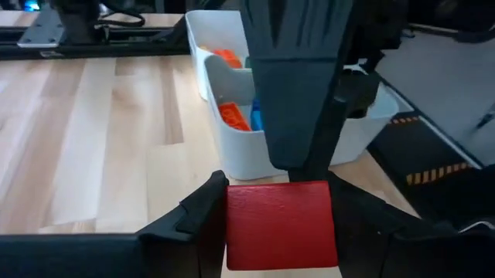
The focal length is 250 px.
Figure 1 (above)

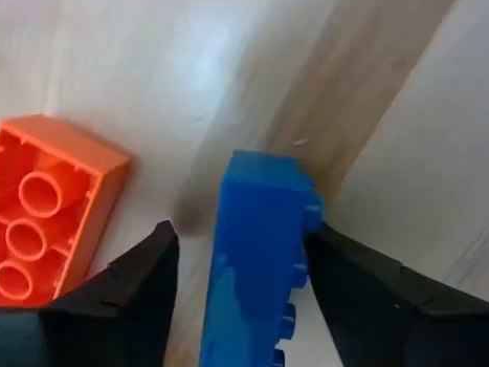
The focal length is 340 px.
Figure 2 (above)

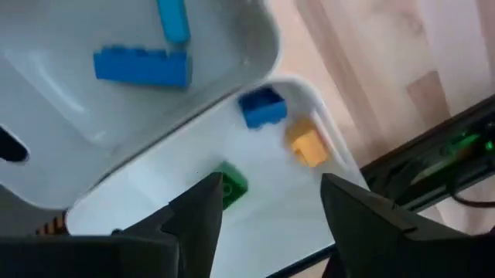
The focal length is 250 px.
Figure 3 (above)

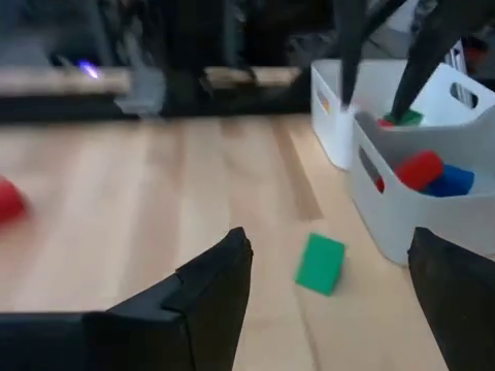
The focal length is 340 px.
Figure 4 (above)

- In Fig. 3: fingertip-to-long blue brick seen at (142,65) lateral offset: left 9 cm
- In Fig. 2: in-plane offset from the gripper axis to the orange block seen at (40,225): left 6 cm and up 1 cm
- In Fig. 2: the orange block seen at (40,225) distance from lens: 9 cm
